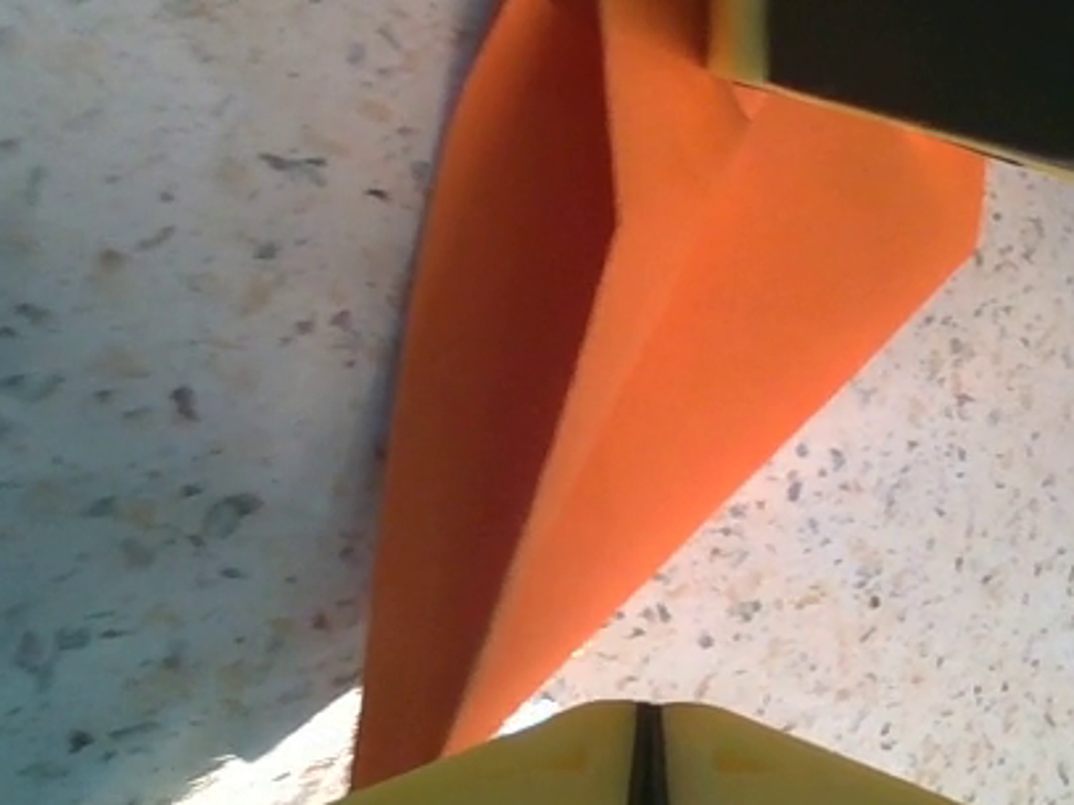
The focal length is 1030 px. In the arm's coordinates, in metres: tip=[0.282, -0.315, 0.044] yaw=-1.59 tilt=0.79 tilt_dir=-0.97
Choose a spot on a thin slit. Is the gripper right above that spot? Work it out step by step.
Thin slit: at (642, 758)
Going straight down, the gripper lands at: (482, 663)
Gap right in the picture ≈ -0.009 m (measured parallel to the ground, though from here the point appears right of the landing spot)
Gap up in the picture ≈ 0.006 m (measured parallel to the ground, though from here the point appears below the landing spot)
Picture right, in the arm's axes = (cos(yaw), sin(yaw)) = (cos(-1.59), sin(-1.59)) = (-0.019, -1.000)
Picture up, in the arm's axes = (-sin(yaw), cos(yaw)) = (1.000, -0.019)
Move = gap right * picture right + gap up * picture up = -0.009 * (-0.019, -1.000) + 0.006 * (1.000, -0.019) = (0.006, 0.009) m
Goal = tip + move = (0.282, -0.315) + (0.006, 0.009) = (0.288, -0.306) m
Length of the move = sqrt(0.006^2 + 0.009^2) = 0.011 m
Lined up (within 0.02 m)? 0.011 < 0.02, so yes
